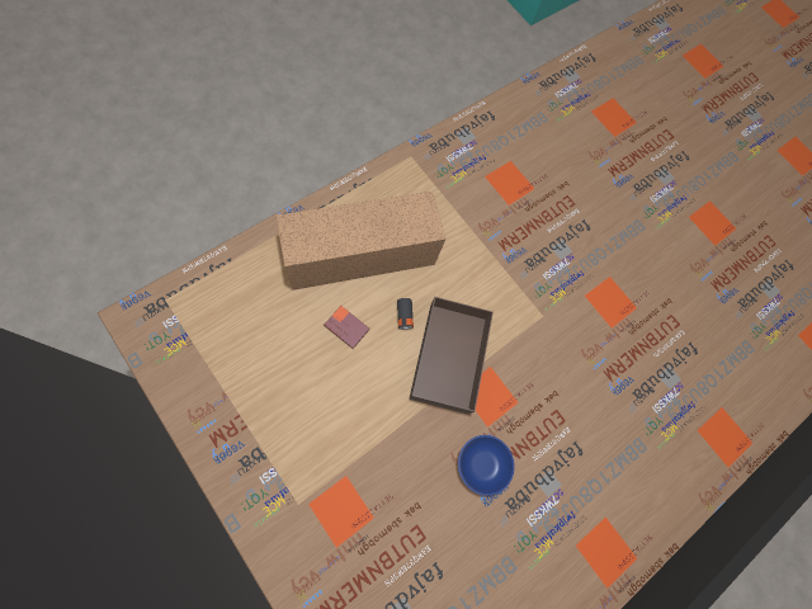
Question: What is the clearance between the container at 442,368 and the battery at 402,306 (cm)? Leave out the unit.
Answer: 2

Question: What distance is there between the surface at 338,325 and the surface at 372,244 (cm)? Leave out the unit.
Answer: 16

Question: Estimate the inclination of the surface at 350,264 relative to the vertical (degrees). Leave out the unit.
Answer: 0

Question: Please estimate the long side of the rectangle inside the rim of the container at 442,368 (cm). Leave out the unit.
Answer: 17

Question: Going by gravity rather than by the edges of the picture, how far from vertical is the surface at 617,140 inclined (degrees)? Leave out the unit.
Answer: 90

